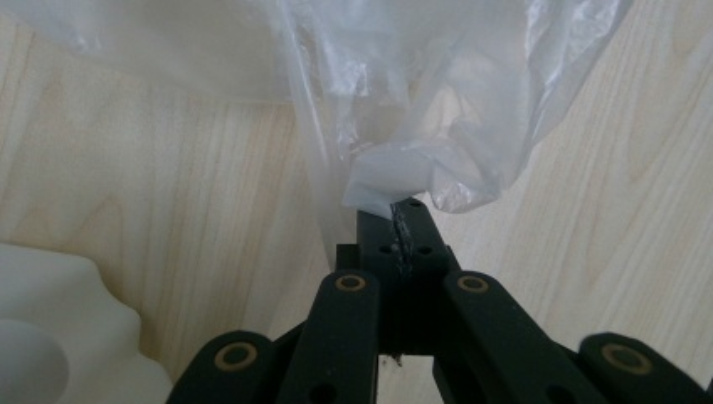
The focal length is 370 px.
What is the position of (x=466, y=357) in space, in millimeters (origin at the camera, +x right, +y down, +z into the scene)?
(19, 27, 62)

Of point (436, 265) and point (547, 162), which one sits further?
point (547, 162)

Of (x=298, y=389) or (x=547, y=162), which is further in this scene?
(x=547, y=162)

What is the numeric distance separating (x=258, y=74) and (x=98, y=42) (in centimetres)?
4.9

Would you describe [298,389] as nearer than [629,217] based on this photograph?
Yes

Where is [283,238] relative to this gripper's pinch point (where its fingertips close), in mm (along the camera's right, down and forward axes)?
(-34, 4, 8)

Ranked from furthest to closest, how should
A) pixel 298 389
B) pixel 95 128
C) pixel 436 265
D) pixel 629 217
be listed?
pixel 629 217 > pixel 95 128 > pixel 436 265 > pixel 298 389

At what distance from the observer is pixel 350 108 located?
9.6cm

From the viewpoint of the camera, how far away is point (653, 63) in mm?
124

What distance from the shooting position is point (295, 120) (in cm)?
10.1

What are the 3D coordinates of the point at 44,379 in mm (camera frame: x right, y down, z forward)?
(-58, 33, 67)

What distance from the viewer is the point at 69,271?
10.3 cm

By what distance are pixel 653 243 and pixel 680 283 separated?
2.1 cm

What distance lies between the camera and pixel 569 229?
0.131 metres

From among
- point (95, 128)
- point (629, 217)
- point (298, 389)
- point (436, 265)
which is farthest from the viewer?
point (629, 217)

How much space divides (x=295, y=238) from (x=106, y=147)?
0.210ft

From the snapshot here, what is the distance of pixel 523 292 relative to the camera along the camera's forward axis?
133 millimetres

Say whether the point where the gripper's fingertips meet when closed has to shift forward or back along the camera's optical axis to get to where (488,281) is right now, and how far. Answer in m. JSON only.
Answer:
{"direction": "back", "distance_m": 0.039}

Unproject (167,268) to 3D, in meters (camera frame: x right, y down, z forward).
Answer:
(-0.062, 0.022, 0.119)

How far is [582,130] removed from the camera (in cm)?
12.5

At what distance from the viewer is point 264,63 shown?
0.092 meters

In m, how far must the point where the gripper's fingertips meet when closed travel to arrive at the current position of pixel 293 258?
0.034

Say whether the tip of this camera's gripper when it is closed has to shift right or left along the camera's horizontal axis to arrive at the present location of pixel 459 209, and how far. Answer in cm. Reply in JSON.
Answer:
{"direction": "right", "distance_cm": 2.0}

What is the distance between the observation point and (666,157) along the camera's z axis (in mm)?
130

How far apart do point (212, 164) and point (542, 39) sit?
0.101 m

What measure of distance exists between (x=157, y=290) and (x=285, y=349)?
79 millimetres

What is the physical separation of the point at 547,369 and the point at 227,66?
0.110 m
